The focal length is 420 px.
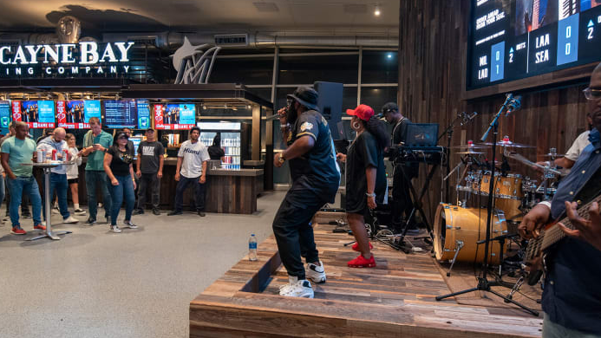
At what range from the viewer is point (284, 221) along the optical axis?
3.06m

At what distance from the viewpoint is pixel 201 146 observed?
849 centimetres

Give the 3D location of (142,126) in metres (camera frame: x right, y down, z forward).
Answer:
(-3.76, -1.01, 10.13)

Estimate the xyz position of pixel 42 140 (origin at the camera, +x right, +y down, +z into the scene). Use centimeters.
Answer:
(-437, -47, 720)

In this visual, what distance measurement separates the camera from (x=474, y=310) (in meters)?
2.35

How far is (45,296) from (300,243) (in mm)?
2375

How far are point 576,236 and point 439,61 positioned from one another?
18.5ft

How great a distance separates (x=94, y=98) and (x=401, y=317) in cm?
1042

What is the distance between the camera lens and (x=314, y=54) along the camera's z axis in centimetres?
1297

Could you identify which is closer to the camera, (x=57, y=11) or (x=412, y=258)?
(x=412, y=258)

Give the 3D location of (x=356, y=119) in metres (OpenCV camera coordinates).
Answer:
(0.56, -0.50, 4.30)

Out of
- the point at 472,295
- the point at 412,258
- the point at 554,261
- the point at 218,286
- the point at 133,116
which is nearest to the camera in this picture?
the point at 554,261

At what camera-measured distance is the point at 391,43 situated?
39.7ft

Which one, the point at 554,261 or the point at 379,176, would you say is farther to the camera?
the point at 379,176

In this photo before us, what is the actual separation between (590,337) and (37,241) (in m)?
6.72

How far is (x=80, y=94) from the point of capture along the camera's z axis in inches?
414

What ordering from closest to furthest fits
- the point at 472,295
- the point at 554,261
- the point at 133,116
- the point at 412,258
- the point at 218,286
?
1. the point at 554,261
2. the point at 218,286
3. the point at 472,295
4. the point at 412,258
5. the point at 133,116

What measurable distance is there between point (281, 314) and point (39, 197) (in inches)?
221

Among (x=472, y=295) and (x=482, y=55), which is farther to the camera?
(x=482, y=55)

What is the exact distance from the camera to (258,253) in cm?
382

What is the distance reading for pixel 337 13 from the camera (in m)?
10.8

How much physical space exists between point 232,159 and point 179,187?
329 centimetres

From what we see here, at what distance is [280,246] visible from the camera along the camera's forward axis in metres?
3.07
